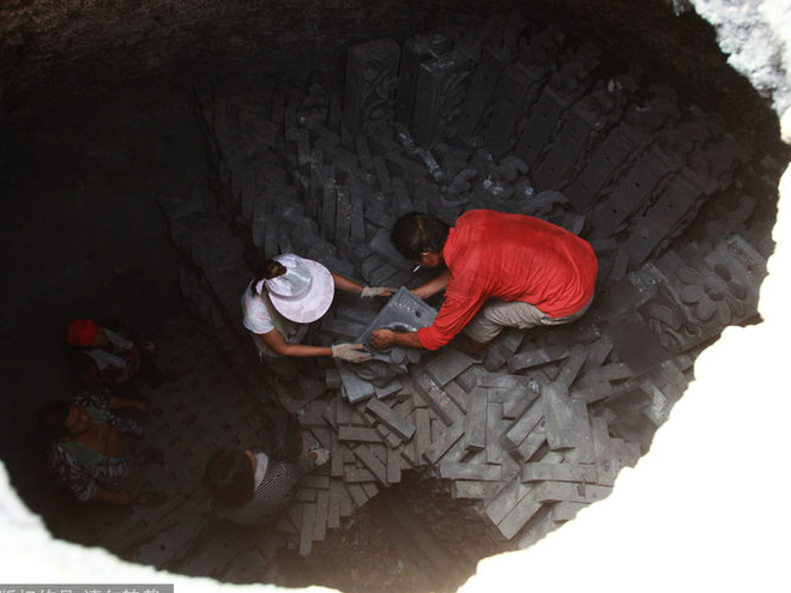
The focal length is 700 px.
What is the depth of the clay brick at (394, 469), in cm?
423.8
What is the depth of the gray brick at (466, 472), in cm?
404.7
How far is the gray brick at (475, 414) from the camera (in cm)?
414.5
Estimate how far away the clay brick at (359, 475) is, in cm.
434.0
